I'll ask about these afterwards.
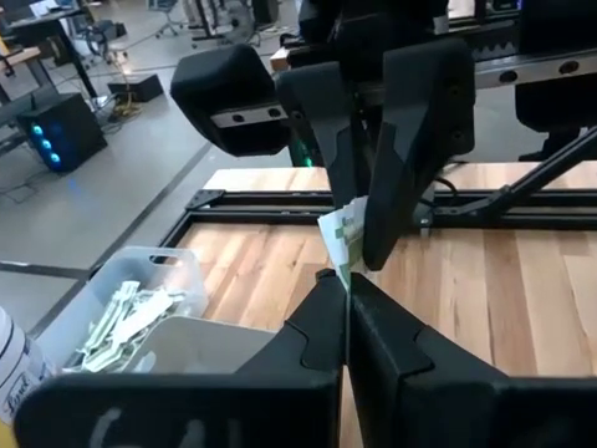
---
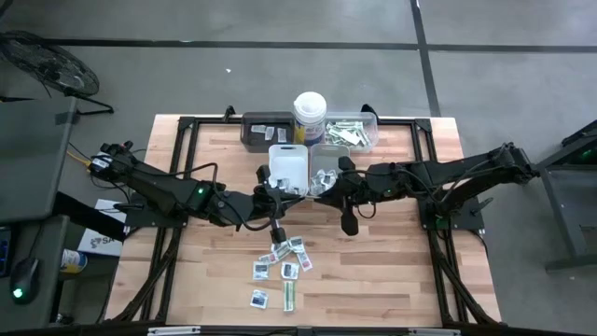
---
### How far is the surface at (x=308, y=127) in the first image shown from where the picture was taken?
0.18 m

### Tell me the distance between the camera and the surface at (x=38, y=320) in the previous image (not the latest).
1.97 m

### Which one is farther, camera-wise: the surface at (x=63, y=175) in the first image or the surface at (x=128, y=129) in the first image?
The surface at (x=128, y=129) in the first image

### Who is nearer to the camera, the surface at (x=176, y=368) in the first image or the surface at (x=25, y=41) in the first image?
The surface at (x=176, y=368) in the first image

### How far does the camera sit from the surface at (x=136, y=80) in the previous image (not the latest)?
4.40 m

